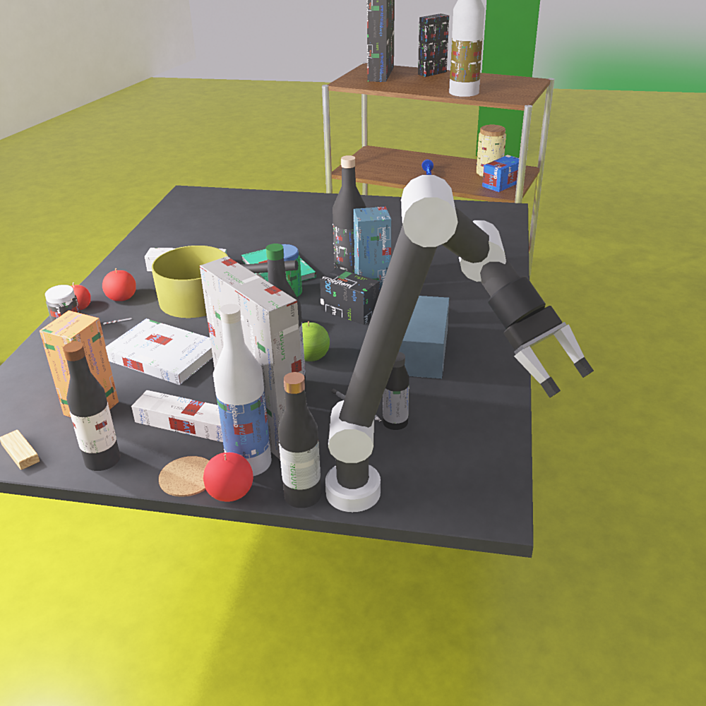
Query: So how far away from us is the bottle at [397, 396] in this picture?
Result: Approx. 4.4 feet.
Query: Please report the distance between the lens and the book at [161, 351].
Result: Approx. 5.1 feet.
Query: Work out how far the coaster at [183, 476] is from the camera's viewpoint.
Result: Approx. 4.2 feet.
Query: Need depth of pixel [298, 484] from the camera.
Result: Approx. 3.9 feet.
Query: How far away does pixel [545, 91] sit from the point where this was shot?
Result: Approx. 17.8 feet.
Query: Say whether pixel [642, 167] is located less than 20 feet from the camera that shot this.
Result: Yes.
